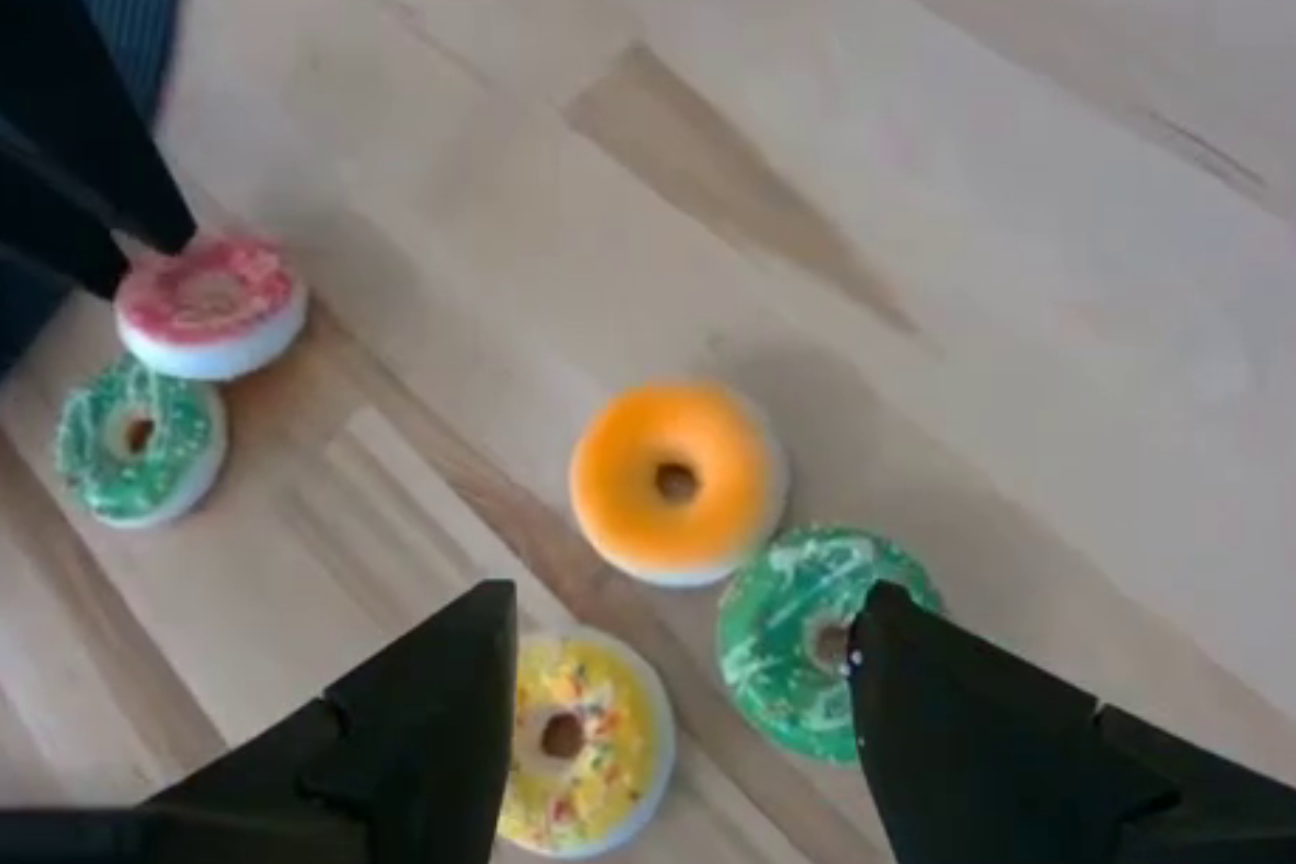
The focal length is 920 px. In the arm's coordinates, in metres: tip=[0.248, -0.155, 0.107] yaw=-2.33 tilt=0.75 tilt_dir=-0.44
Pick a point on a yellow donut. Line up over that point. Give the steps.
Yellow donut: pixel (591, 763)
Where the gripper would land: (781, 706)
Gap right in the picture ≈ -0.040 m
Gap up in the picture ≈ -0.010 m
Picture right, in the arm's axes = (cos(yaw), sin(yaw)) = (cos(-2.33), sin(-2.33)) = (-0.688, -0.725)
Picture up, in the arm's axes = (-sin(yaw), cos(yaw)) = (0.725, -0.688)
Move = gap right × picture right + gap up × picture up = -0.040 × (-0.688, -0.725) + (-0.010) × (0.725, -0.688) = (0.020, 0.036) m
Target = tip + move = (0.248, -0.155) + (0.020, 0.036) = (0.268, -0.119) m
Length of the move = √(0.020² + 0.036²) = 0.041 m
Lined up before moving (within 0.02 m)? 0.041 ≥ 0.02, so no
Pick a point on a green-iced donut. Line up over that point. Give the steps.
Green-iced donut: pixel (792, 602)
Where the gripper would land: (781, 706)
Gap right in the picture ≈ 0.003 m
Gap up in the picture ≈ 0.021 m
Picture right, in the arm's axes = (cos(yaw), sin(yaw)) = (cos(-2.33), sin(-2.33)) = (-0.688, -0.725)
Picture up, in the arm's axes = (-sin(yaw), cos(yaw)) = (0.725, -0.688)
Move = gap right × picture right + gap up × picture up = 0.003 × (-0.688, -0.725) + 0.021 × (0.725, -0.688) = (0.013, -0.017) m
Target = tip + move = (0.248, -0.155) + (0.013, -0.017) = (0.261, -0.172) m
Length of the move = √(0.013² + (-0.017)²) = 0.021 m
Lined up before moving (within 0.02 m)? 0.021 ≥ 0.02, so no
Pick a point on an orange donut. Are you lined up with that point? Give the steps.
Orange donut: pixel (679, 467)
Where the gripper would land: (781, 706)
Gap right in the picture ≈ -0.020 m
Gap up in the picture ≈ 0.055 m
Picture right, in the arm's axes = (cos(yaw), sin(yaw)) = (cos(-2.33), sin(-2.33)) = (-0.688, -0.725)
Picture up, in the arm's axes = (-sin(yaw), cos(yaw)) = (0.725, -0.688)
Move = gap right × picture right + gap up × picture up = -0.020 × (-0.688, -0.725) + 0.055 × (0.725, -0.688) = (0.054, -0.023) m
Target = tip + move = (0.248, -0.155) + (0.054, -0.023) = (0.302, -0.178) m
Length of the move = √(0.054² + (-0.023)²) = 0.059 m
Lined up (within 0.02 m)? 0.059 ≥ 0.02, so no
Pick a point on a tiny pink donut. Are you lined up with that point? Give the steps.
Tiny pink donut: pixel (207, 300)
Where the gripper would land: (781, 706)
Gap right in the picture ≈ -0.142 m
Gap up in the picture ≈ 0.108 m
Picture right, in the arm's axes = (cos(yaw), sin(yaw)) = (cos(-2.33), sin(-2.33)) = (-0.688, -0.725)
Picture up, in the arm's axes = (-sin(yaw), cos(yaw)) = (0.725, -0.688)
Move = gap right × picture right + gap up × picture up = -0.142 × (-0.688, -0.725) + 0.108 × (0.725, -0.688) = (0.176, 0.029) m
Target = tip + move = (0.248, -0.155) + (0.176, 0.029) = (0.424, -0.126) m
Length of the move = √(0.176² + 0.029²) = 0.178 m
Lined up (within 0.02 m)? 0.178 ≥ 0.02, so no
